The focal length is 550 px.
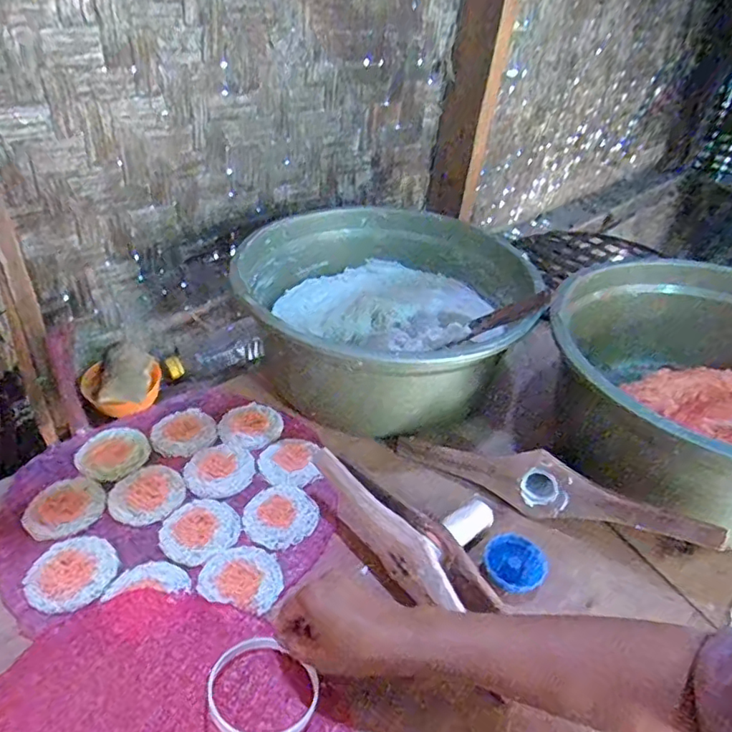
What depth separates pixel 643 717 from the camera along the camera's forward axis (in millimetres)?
385

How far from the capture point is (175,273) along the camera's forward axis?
0.89m

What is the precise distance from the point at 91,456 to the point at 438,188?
83.4cm

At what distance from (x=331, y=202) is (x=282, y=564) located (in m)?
0.68

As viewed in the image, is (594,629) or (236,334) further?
(236,334)

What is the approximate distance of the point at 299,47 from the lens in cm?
81.8

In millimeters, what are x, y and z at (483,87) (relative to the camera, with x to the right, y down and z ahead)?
(220, -519, 1034)

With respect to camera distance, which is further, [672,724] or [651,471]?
[651,471]

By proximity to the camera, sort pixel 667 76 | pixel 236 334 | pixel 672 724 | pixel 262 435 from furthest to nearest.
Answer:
pixel 667 76 > pixel 236 334 > pixel 262 435 > pixel 672 724

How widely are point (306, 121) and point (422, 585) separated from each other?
2.430ft

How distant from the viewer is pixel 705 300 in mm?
811

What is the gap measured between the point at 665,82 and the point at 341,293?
126.7 centimetres

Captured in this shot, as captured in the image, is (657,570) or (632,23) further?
(632,23)

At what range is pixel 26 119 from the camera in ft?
2.11

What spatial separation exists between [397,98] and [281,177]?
10.69 inches

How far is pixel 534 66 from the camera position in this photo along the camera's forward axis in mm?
1148

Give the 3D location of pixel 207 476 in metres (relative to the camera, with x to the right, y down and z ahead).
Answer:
(-0.186, 0.130, 0.651)

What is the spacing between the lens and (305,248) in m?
0.90

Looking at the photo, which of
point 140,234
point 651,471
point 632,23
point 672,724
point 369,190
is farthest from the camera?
point 632,23

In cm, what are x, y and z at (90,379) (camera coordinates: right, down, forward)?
(-41.0, 2.1, 82.5)

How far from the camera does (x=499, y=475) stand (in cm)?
65.4

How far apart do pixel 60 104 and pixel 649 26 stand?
1.25 meters

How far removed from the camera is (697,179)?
1.96 metres
